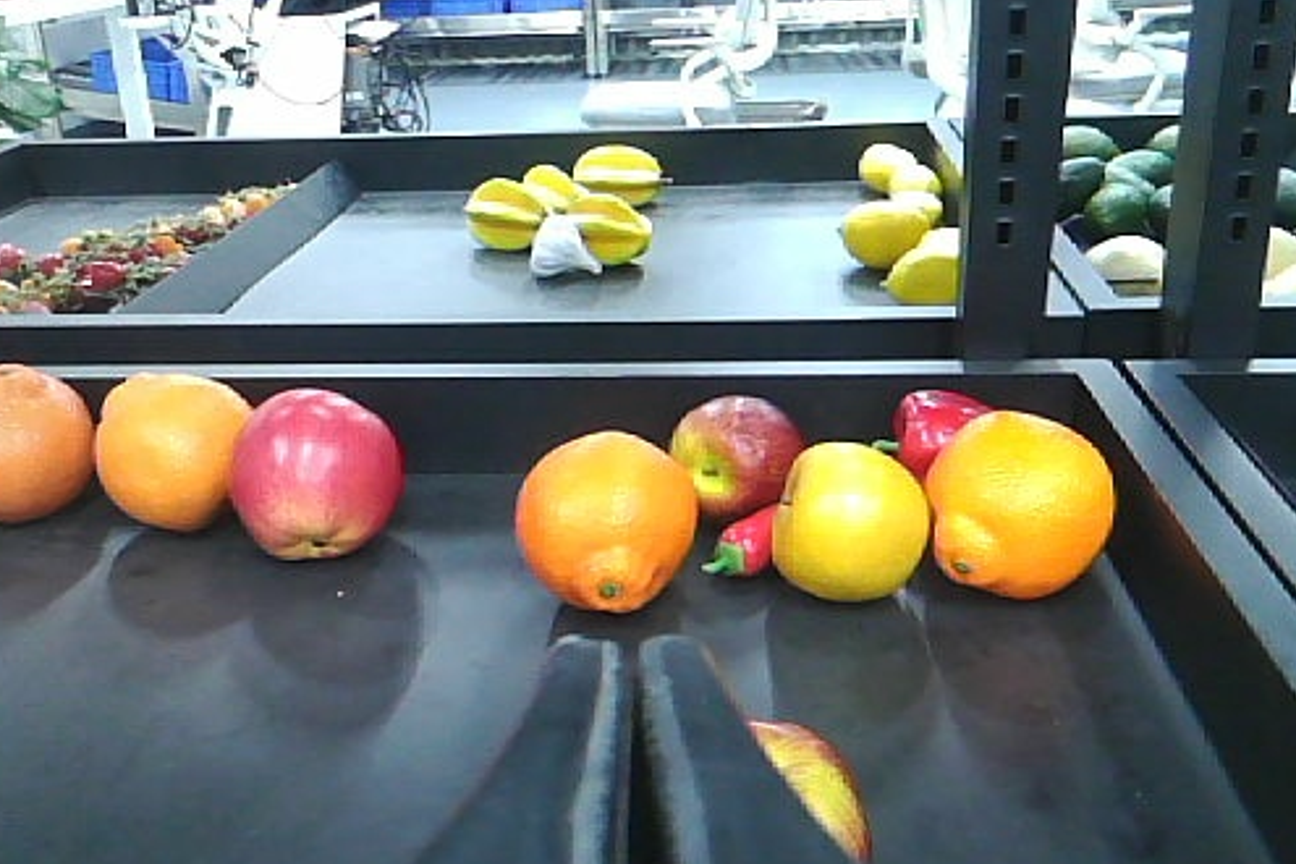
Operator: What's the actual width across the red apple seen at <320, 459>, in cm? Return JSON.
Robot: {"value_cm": 9.3}
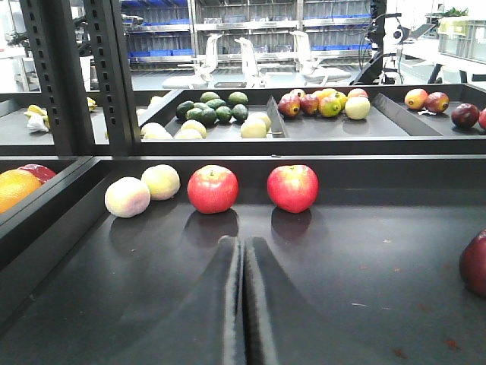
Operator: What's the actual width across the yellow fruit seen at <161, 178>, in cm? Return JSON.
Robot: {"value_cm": 6.7}
